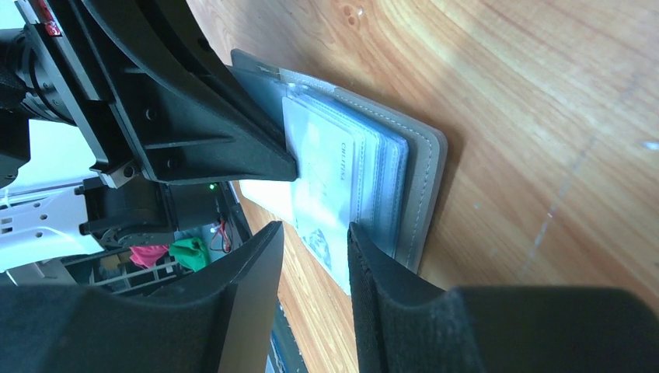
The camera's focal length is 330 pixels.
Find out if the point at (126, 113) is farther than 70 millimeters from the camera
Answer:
Yes.
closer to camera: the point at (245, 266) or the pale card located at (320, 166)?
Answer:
point at (245, 266)
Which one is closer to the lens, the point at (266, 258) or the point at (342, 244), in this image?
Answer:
point at (266, 258)
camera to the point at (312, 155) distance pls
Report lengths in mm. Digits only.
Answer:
159
